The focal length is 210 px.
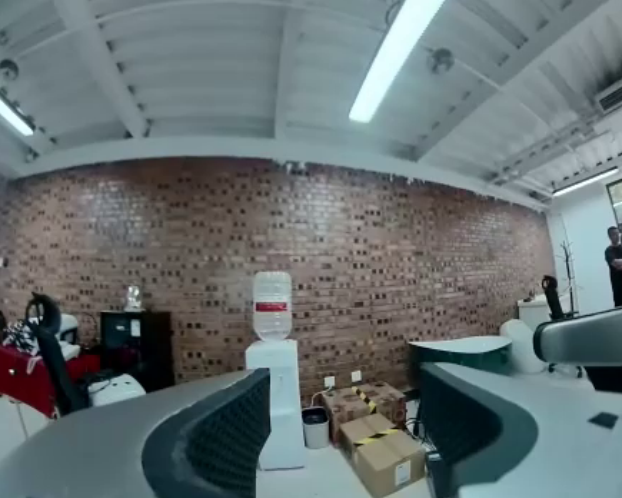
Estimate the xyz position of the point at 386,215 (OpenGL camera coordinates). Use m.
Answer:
(0.781, 0.360, -2.142)

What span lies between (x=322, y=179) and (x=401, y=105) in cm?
109.7

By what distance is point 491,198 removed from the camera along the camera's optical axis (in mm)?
2579

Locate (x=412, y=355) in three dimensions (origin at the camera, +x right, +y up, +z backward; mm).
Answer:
(999, -1085, -1863)

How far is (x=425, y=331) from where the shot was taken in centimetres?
194.2

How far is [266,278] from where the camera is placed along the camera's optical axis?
1.329m

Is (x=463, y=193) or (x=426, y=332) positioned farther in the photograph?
(x=463, y=193)

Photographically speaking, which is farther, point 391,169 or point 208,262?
point 391,169

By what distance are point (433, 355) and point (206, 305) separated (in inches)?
75.82

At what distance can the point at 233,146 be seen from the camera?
2.026 meters

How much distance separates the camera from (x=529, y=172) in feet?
7.206

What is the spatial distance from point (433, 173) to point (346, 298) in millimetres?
1959

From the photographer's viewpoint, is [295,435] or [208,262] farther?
[208,262]

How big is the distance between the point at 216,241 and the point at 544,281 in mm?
3524

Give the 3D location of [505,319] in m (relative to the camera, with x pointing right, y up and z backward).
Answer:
(2.684, -0.986, -2.171)

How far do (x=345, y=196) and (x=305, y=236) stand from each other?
58.7 centimetres

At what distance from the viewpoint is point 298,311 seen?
1.802 metres

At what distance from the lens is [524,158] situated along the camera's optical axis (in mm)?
2120

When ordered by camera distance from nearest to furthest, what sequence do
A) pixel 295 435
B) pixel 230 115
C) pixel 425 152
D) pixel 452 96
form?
pixel 295 435, pixel 452 96, pixel 230 115, pixel 425 152

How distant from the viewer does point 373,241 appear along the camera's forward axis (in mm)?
2055

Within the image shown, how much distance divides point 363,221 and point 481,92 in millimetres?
1700

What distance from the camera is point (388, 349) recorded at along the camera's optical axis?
1842 mm

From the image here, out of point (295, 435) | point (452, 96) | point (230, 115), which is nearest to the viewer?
point (295, 435)
